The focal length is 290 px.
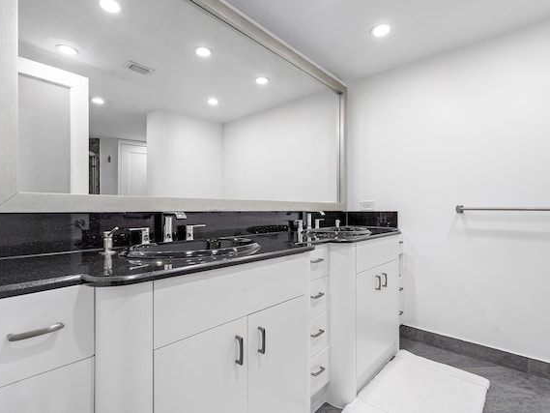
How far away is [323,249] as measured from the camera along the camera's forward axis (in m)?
1.55

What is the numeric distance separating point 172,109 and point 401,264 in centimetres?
205

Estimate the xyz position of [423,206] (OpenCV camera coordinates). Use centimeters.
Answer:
(118, 0, 225)

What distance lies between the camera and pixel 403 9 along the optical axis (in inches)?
67.4

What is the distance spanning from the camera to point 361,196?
8.51 feet

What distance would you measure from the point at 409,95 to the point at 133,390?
8.38 feet

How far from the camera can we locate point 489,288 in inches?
77.7

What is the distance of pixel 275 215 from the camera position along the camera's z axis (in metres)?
1.99

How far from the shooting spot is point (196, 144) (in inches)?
63.2

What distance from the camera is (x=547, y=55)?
5.84 ft

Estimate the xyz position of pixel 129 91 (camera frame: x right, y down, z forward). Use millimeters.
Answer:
(-656, -518, 1304)

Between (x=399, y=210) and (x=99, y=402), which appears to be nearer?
(x=99, y=402)

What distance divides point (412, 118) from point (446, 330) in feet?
5.47

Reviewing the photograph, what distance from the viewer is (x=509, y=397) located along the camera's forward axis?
158 centimetres

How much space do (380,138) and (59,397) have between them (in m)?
2.52

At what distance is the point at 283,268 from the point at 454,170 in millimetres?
1675

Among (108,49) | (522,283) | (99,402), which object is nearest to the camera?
(99,402)

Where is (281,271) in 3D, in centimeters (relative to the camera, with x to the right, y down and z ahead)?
(3, 26, 117)

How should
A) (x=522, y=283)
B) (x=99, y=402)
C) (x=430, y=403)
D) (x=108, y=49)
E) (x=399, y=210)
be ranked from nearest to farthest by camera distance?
(x=99, y=402) < (x=108, y=49) < (x=430, y=403) < (x=522, y=283) < (x=399, y=210)

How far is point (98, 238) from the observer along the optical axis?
1.17m

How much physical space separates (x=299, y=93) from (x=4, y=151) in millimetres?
1837

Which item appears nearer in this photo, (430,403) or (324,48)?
(430,403)

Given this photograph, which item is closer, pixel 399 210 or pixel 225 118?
pixel 225 118
